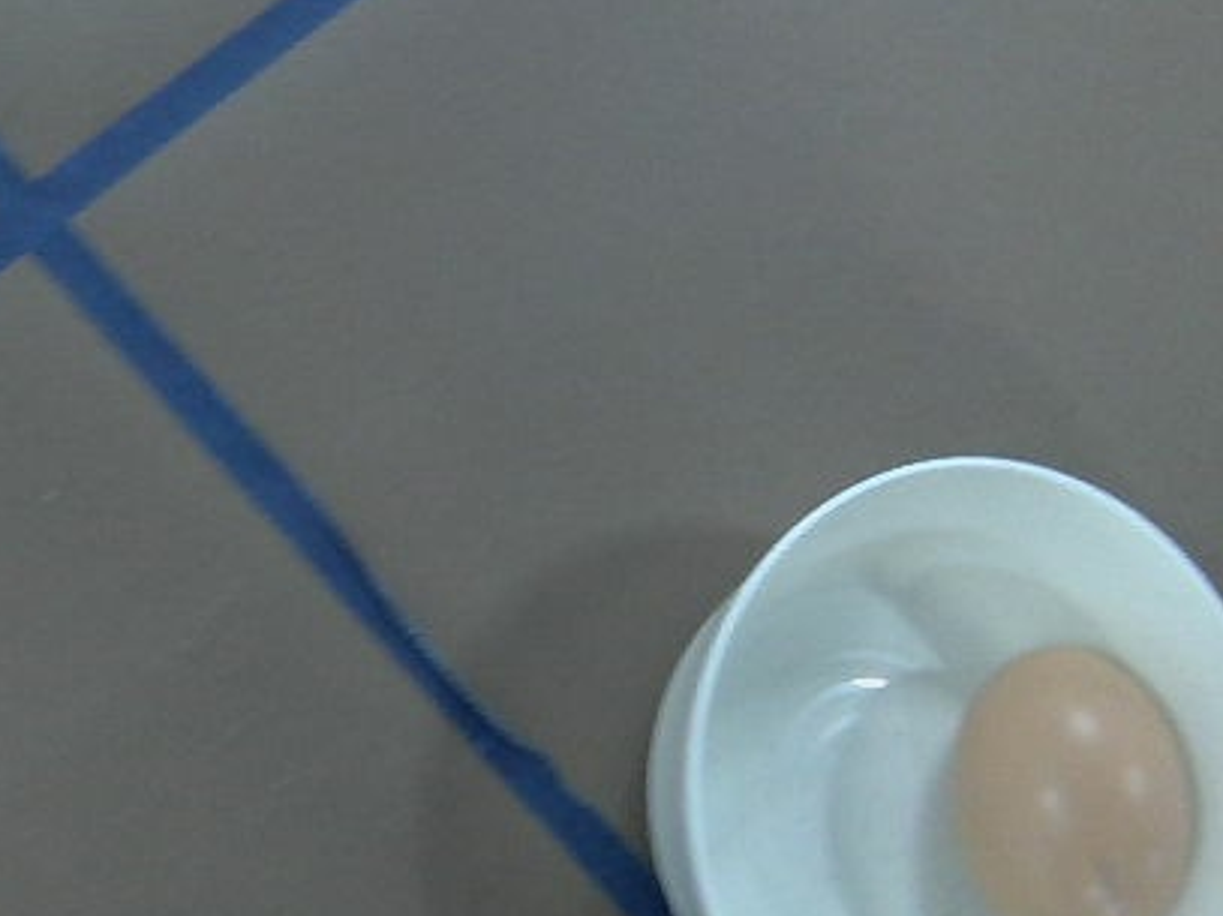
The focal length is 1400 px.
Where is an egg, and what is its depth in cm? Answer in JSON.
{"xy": [1074, 767], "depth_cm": 26.7}
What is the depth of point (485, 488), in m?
0.286
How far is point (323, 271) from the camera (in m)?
0.287
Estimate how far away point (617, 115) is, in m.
0.311
